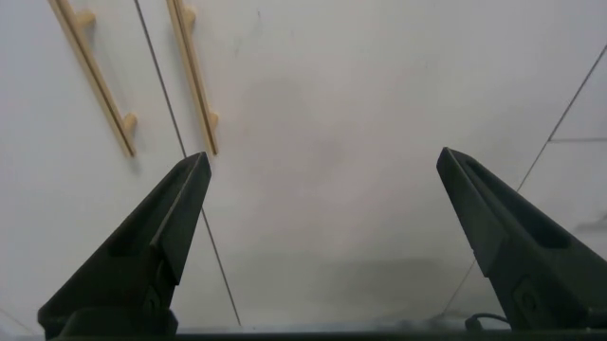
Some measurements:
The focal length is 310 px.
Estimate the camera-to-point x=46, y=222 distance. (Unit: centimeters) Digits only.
34.6
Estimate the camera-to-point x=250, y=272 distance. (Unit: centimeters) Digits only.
44.7
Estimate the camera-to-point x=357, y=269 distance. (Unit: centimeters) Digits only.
45.8
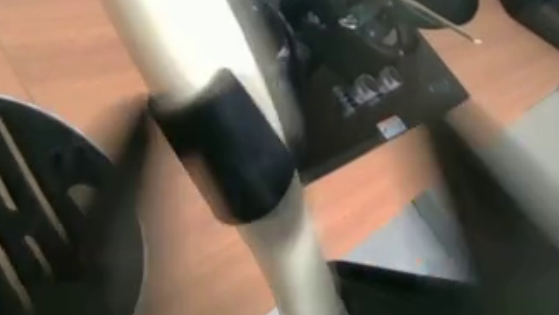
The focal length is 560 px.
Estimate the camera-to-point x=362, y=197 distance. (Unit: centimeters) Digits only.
71.8
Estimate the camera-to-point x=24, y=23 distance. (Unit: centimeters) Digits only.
51.2
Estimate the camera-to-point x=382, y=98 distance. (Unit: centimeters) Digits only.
85.5
